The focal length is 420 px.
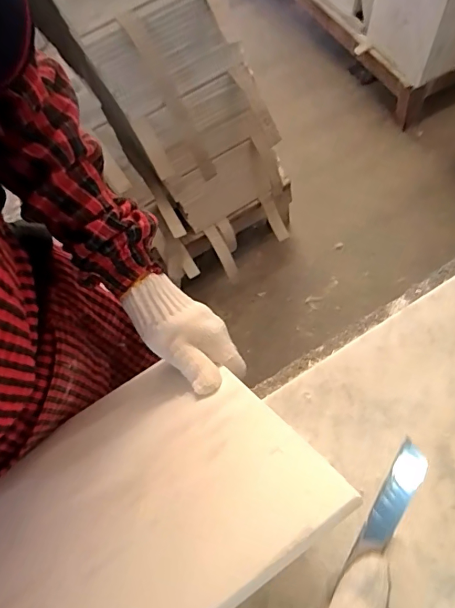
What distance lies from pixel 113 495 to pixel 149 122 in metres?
0.954

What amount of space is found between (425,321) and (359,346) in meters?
0.061

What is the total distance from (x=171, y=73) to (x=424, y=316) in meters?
0.884

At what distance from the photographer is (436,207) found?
1396 mm

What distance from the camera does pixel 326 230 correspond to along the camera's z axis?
1.424 metres

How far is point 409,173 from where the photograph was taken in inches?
59.40

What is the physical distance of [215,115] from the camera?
1.175m

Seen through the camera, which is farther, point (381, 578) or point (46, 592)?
point (46, 592)

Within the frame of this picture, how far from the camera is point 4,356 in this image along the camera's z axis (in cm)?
27.3

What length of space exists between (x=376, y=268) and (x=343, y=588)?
124.0cm

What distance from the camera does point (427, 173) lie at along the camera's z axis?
1.487m

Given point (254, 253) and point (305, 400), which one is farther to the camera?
point (254, 253)

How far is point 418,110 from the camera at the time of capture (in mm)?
1545

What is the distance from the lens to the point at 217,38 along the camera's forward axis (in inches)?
41.22

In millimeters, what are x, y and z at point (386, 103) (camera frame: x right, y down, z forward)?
(594, -694, 1629)

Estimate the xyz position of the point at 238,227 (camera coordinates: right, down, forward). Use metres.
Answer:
(0.049, -0.210, 1.371)

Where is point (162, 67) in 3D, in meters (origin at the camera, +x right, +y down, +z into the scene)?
(-0.118, -0.467, 1.027)

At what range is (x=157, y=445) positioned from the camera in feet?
1.083

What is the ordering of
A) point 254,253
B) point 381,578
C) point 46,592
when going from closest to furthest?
1. point 381,578
2. point 46,592
3. point 254,253

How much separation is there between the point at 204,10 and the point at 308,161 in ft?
2.073

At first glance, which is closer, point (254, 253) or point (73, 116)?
point (73, 116)

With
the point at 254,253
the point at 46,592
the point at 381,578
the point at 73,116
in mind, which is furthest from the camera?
the point at 254,253

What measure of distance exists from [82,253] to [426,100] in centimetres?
158.0
